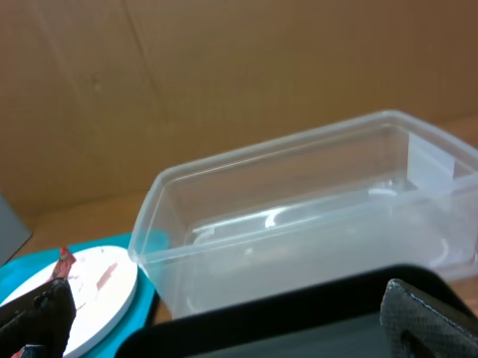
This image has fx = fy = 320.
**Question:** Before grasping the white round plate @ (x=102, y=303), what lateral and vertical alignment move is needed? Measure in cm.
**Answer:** left: 14.6, down: 21.7

